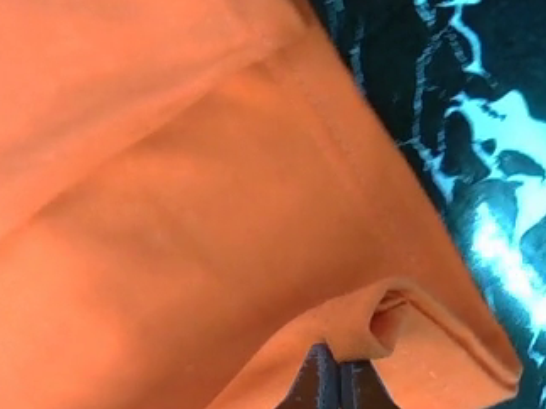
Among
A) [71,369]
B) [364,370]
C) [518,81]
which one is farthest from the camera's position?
[71,369]

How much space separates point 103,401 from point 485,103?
5.60 inches

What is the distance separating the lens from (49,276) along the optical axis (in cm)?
20.0

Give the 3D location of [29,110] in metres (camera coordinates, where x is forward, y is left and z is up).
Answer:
(0.195, 0.067, 0.025)

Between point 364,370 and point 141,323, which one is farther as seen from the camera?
point 141,323

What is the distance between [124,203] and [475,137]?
0.101 meters

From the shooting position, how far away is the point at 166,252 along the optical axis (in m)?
0.195

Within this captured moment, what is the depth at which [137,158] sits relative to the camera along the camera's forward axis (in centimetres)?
19.2

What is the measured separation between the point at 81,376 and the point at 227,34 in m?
0.108

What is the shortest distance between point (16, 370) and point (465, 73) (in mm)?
160

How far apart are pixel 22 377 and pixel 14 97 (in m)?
0.083

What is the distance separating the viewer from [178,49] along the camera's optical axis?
184 mm

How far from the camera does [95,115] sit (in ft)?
0.625

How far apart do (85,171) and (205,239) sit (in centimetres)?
3.8

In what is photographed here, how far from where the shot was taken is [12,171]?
19.8 centimetres

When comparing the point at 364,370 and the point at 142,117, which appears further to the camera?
the point at 142,117

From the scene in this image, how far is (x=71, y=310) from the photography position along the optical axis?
20.0cm

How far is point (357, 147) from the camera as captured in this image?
7.14 inches

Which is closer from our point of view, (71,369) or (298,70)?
(298,70)

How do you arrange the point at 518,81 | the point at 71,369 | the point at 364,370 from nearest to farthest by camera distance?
1. the point at 364,370
2. the point at 518,81
3. the point at 71,369

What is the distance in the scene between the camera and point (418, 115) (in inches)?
7.38

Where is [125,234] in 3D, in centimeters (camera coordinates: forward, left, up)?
(19.5, 4.2, -0.9)

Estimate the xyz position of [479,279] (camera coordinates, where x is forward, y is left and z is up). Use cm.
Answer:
(19.0, -6.1, -2.2)
